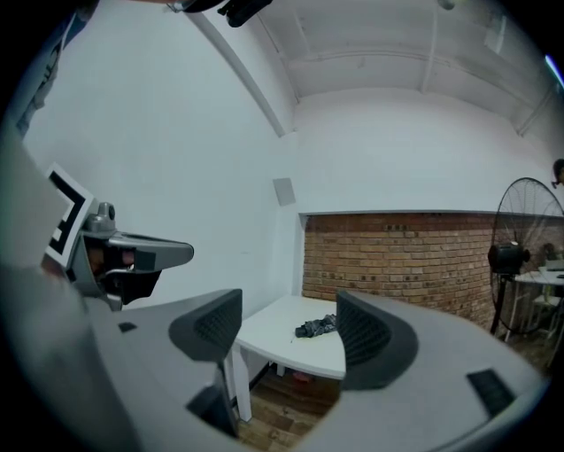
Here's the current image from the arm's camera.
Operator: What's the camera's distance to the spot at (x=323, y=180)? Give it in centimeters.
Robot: 107.3 centimeters.
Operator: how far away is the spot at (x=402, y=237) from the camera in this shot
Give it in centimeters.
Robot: 85.5 centimeters.
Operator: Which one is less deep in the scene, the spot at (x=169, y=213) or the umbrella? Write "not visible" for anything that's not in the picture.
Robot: The spot at (x=169, y=213).
